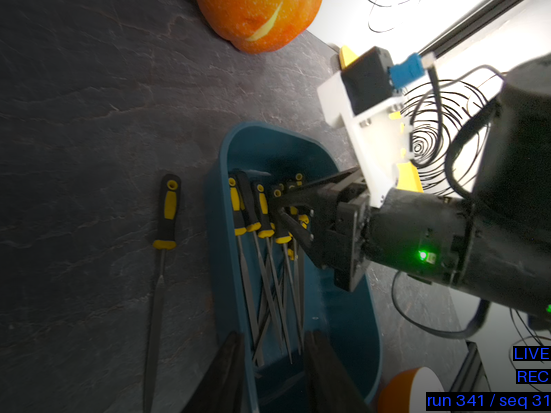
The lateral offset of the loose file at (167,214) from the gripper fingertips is 8.7 centimeters left.
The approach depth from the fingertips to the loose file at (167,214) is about 10.5 centimeters.
